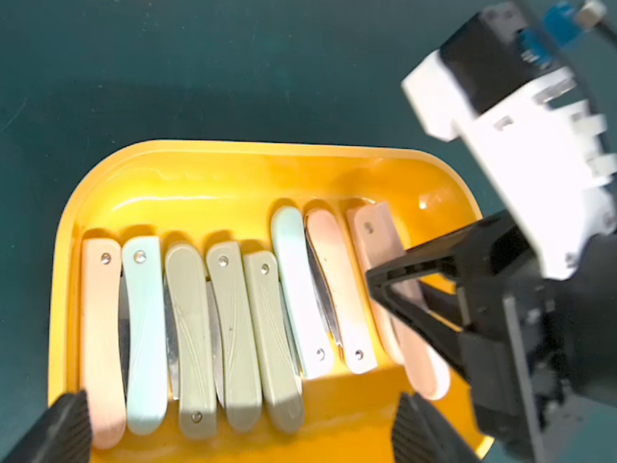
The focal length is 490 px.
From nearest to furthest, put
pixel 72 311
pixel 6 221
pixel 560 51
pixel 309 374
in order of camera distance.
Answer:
pixel 560 51 < pixel 72 311 < pixel 6 221 < pixel 309 374

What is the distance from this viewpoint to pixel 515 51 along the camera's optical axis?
0.175 meters

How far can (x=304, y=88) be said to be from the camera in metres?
0.333

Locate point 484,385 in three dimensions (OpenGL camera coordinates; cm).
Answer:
(6.0, -4.9, -19.1)

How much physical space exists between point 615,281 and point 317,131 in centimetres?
20.1

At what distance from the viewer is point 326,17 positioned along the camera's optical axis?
0.347 m

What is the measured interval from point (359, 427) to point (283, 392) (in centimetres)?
5.1

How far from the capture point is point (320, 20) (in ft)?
1.130

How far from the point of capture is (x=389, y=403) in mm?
330

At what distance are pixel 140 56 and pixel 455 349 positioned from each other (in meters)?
0.228

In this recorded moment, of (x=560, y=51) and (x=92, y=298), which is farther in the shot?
(x=92, y=298)

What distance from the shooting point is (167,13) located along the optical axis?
0.293 metres

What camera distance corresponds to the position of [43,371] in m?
0.250

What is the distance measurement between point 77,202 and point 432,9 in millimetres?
319

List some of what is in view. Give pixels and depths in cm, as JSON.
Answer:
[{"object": "pink fruit knife", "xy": [424, 369], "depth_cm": 29.3}]

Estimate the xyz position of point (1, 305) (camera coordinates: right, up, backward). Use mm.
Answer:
(-159, -36, -242)

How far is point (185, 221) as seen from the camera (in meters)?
0.286

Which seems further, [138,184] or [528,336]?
[138,184]
